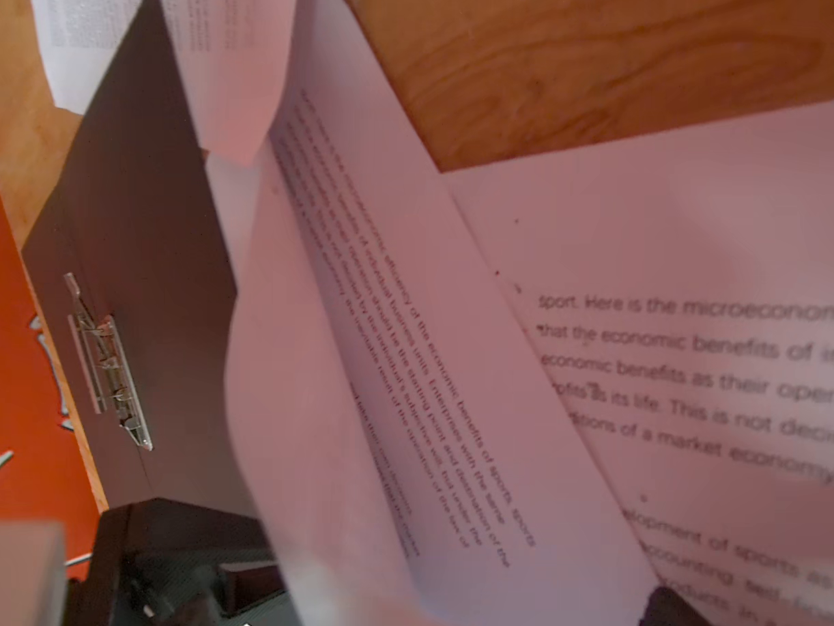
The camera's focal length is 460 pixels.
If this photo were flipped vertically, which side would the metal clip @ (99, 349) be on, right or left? left
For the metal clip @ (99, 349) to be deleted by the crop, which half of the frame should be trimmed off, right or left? left
